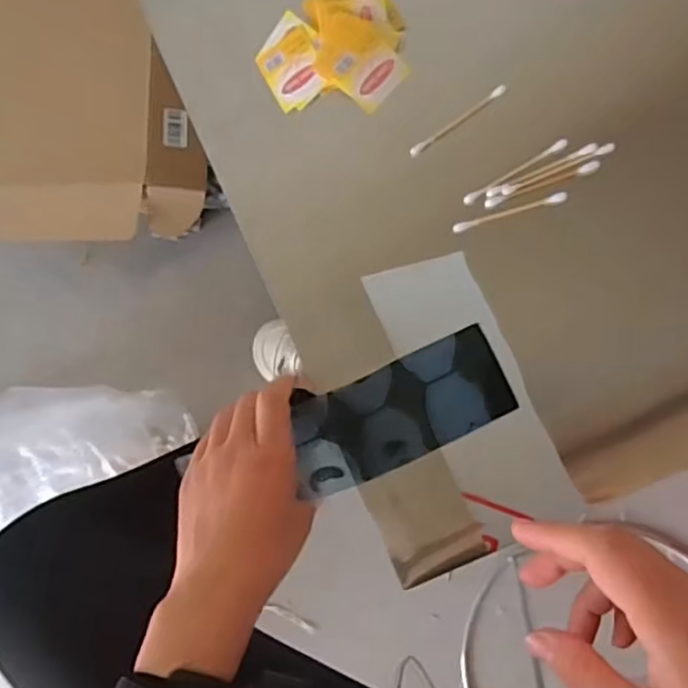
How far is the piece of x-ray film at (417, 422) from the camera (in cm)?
40.3
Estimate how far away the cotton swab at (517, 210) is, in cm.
40.3
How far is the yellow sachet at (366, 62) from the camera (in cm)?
41.8
